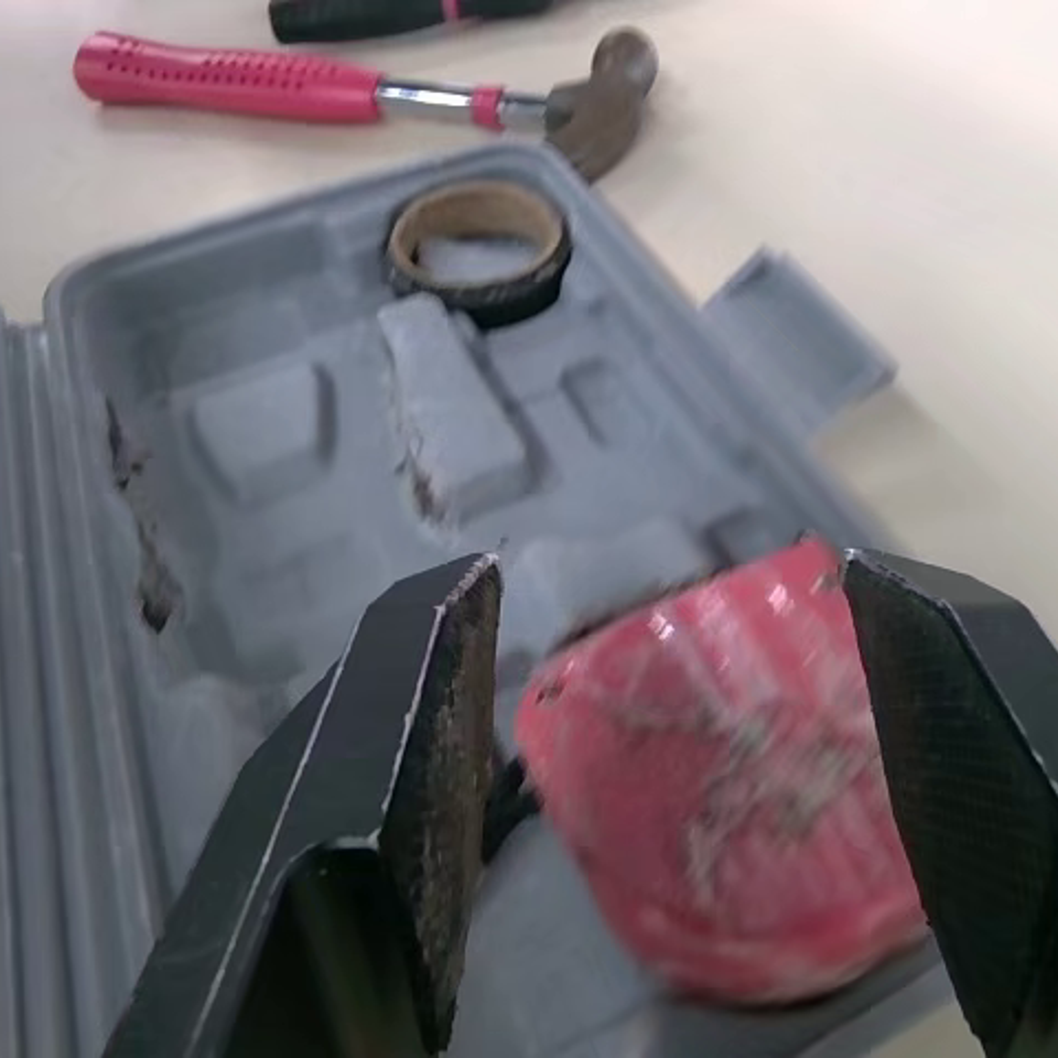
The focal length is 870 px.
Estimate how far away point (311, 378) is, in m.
0.191
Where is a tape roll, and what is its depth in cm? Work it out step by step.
Position in the image: (479, 208)
Edges: (397, 214), (561, 279)
Size in pixels = sqrt((561 - 397)^2 + (279 - 214)^2) = 176 px
Real size ≈ 4.2 cm
Distance from the camera = focal length * real size / size in pixels = 870 * 4.2 / 176 = 20.8 cm
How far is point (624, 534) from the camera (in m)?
0.153
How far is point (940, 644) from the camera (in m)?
0.075
